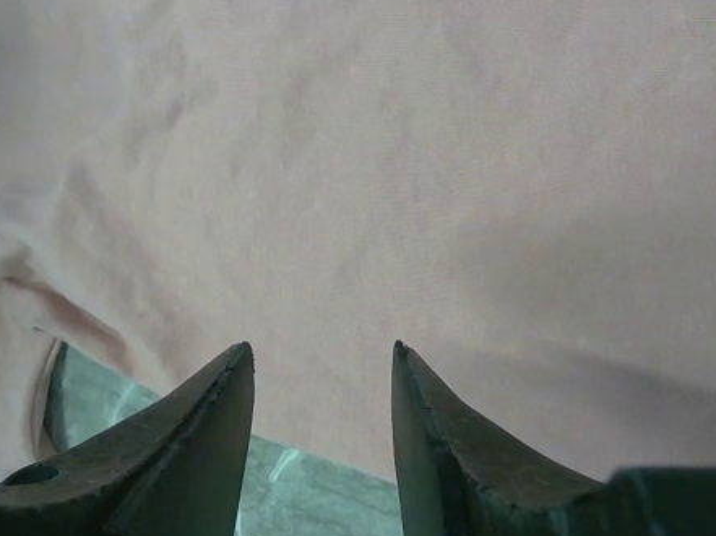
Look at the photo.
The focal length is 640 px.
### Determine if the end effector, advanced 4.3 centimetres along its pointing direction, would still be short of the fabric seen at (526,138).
yes

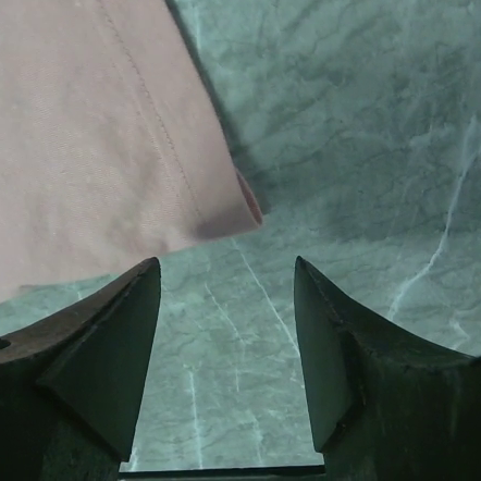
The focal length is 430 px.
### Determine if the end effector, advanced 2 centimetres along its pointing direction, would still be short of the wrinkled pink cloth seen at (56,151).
yes

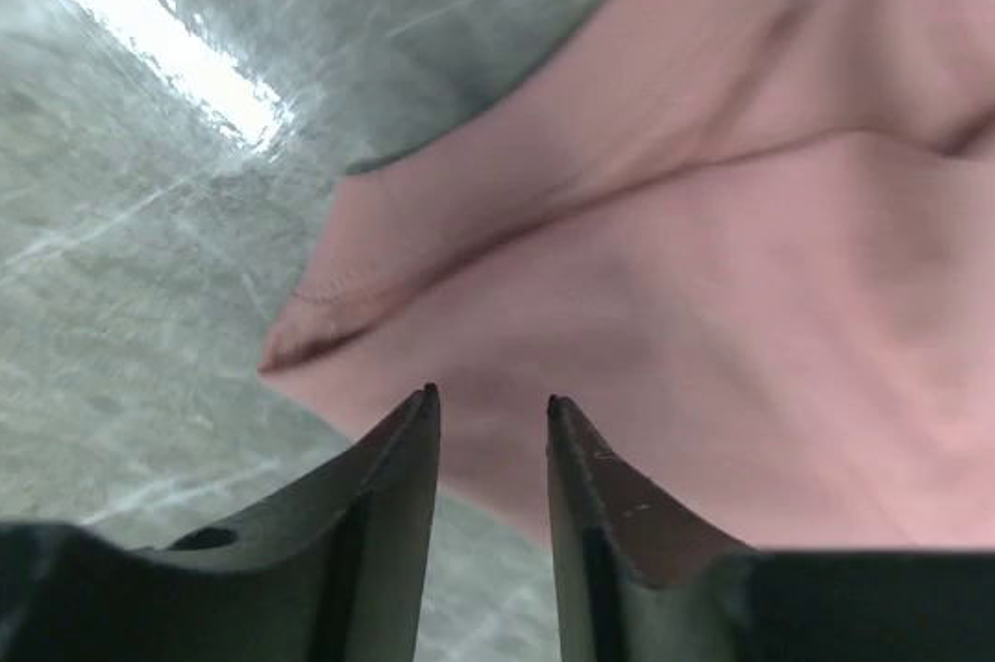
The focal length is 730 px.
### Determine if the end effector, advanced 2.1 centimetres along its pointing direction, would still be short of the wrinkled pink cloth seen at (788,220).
yes

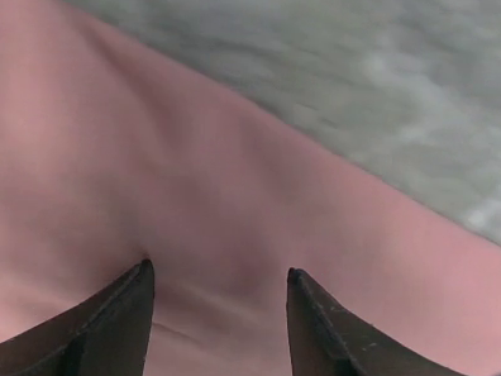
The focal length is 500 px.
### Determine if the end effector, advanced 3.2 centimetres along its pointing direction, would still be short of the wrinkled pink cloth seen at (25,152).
no

